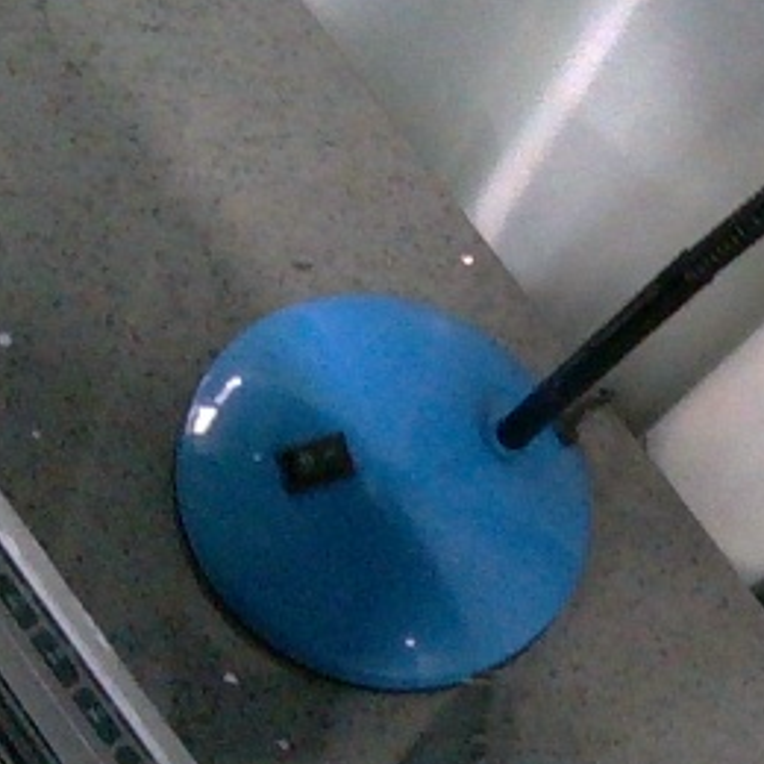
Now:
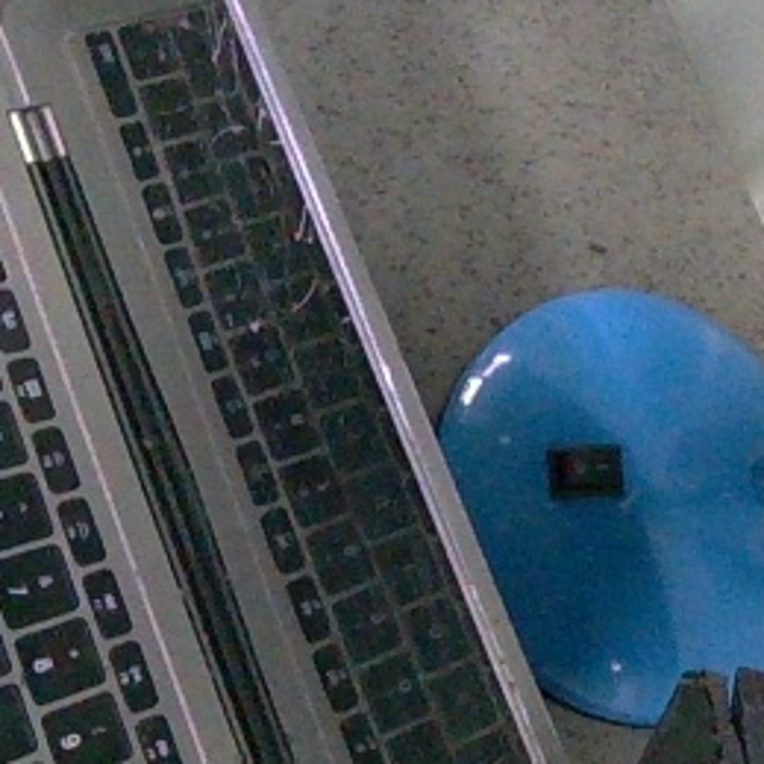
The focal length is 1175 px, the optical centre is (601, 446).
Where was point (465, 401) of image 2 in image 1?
[199, 431]
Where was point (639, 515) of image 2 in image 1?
[388, 494]
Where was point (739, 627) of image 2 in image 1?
[511, 575]
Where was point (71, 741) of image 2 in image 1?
out of view
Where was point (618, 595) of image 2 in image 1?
[379, 571]
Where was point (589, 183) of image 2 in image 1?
[282, 208]
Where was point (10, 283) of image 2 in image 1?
out of view
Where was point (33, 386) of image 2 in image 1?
out of view
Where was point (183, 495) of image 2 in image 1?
out of view
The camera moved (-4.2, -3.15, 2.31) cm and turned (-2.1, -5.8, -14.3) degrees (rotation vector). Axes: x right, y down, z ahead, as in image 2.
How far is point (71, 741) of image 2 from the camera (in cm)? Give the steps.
In image 1: out of view, so can't triangulate
Depth ≈ 26.9 cm
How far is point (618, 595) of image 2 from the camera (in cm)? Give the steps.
In image 1: (379, 571)
Lens distortion: small
With the camera's turn undone = (379, 571) rotated by (2.1, 5.8, 14.3) degrees = (481, 483)
Parallax in x = 481 − 618 = -137 px
Pixels from centre = 481 − 601 = -120 px
Depth = (focal length × move right − pixels from centre × move ahead) / parallax = (1175 × (-4.2) − (-120) × 2.31) / (-137) = (-4935 − (-277.2)) / (-137) = -4657.8 / (-137) = 34.0 cm
